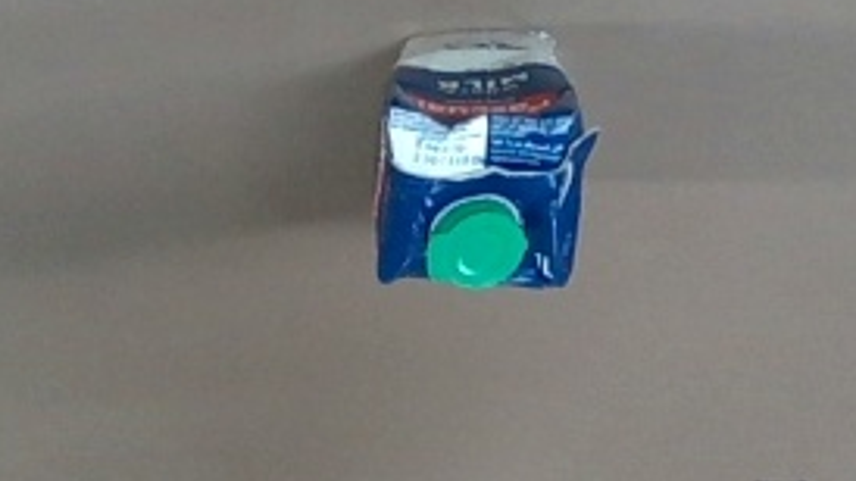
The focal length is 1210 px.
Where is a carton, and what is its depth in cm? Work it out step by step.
Position in the image: (482, 167)
Edge pixels: (379, 160), (588, 160)
Size in pixels = 588 - 379 = 209 px
Real size ≈ 7.3 cm
Depth = focal length × real size / size in pixels = 1210 × 7.3 / 209 = 42.3 cm
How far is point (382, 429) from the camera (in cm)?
65.4
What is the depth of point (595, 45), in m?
0.604
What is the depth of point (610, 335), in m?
0.638
